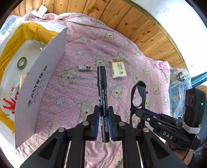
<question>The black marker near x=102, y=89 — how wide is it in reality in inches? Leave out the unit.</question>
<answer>0.5</answer>
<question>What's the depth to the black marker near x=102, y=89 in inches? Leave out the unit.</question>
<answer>4.9</answer>
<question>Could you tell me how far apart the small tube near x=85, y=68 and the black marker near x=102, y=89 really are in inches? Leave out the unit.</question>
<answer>6.4</answer>
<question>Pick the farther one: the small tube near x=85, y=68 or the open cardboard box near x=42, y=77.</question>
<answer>small tube</answer>
